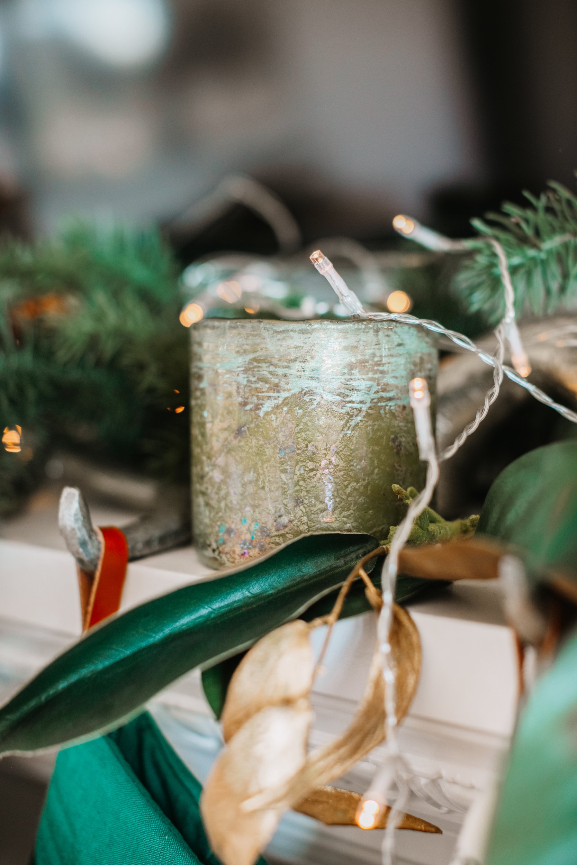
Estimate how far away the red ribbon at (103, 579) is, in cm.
31.4
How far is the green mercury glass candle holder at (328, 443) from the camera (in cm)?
27.0
